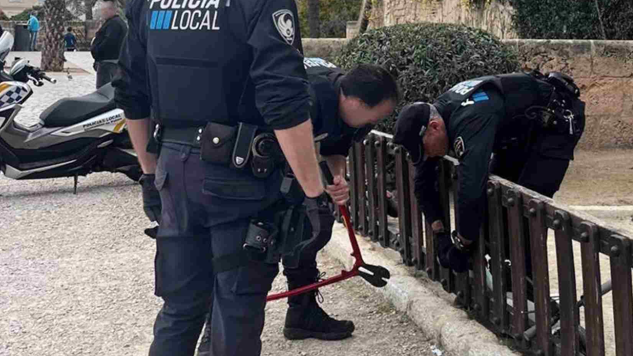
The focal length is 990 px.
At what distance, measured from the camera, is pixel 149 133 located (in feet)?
12.0

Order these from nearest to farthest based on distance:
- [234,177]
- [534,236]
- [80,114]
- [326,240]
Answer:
1. [234,177]
2. [534,236]
3. [326,240]
4. [80,114]

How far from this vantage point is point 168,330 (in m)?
3.37

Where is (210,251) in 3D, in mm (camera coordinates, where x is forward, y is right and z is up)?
(3414, -364, -252)

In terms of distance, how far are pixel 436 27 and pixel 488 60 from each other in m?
0.47

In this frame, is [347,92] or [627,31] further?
[627,31]

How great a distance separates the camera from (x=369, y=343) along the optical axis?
4558 millimetres

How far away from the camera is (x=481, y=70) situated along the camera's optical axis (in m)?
7.09

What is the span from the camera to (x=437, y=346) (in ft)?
14.6

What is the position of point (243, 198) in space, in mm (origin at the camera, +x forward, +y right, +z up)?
(3234, -237, -66)

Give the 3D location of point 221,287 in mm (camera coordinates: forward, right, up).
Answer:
(3268, -313, -361)

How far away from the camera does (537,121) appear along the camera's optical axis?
4.53m

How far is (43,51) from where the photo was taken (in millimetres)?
25296

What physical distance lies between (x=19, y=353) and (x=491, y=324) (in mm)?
2148

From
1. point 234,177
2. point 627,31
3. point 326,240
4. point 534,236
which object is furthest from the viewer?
point 627,31

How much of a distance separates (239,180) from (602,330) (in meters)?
1.36

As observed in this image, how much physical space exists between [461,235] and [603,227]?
1.01 metres

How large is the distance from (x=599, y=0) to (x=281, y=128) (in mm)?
9318

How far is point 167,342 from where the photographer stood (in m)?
3.37

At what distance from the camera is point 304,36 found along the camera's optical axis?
2734 cm

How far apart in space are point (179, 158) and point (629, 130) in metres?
6.95

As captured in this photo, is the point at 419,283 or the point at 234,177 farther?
the point at 419,283
